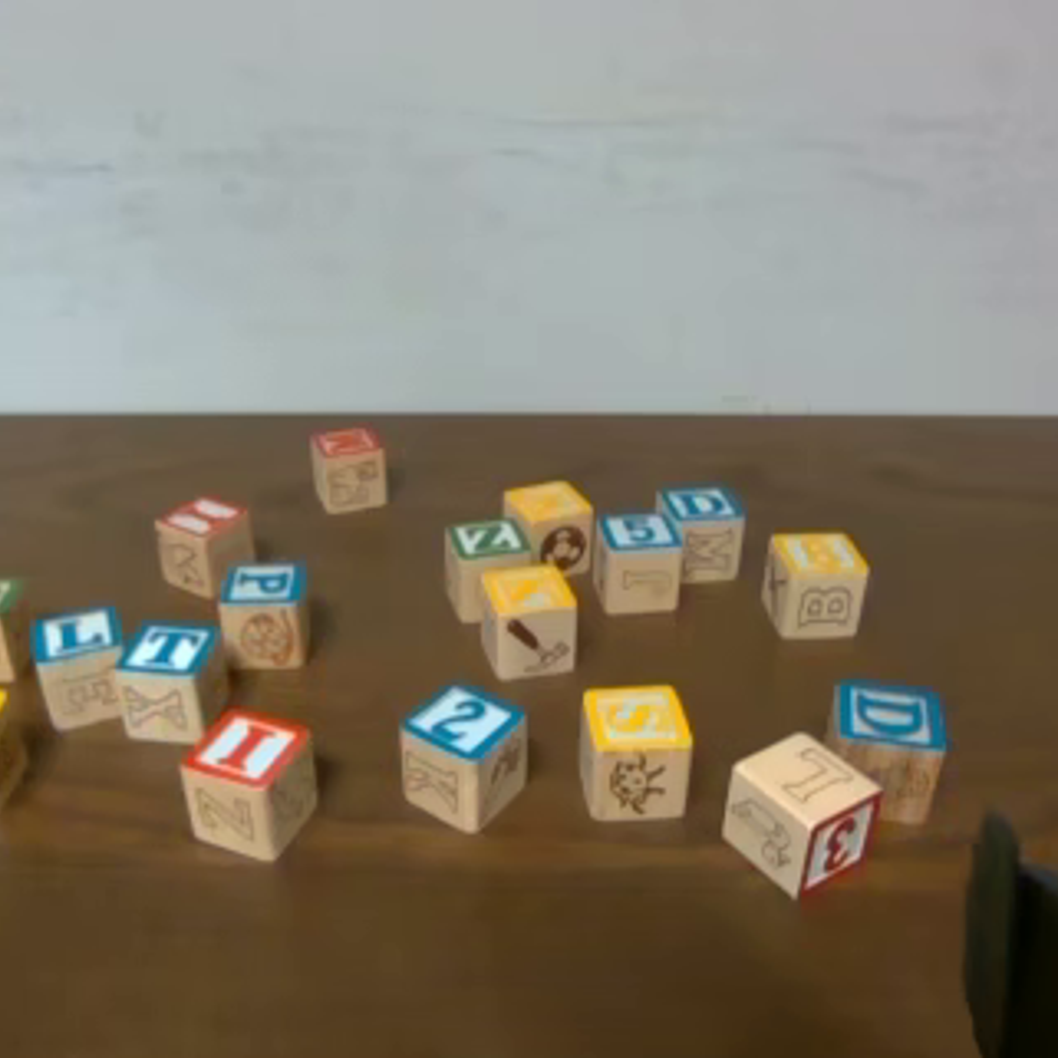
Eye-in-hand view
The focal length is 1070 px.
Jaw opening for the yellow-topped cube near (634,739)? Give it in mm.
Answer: About 32 mm, judging by the image.
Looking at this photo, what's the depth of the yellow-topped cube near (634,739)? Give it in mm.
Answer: The yellow-topped cube near (634,739) sits about 319 mm away.
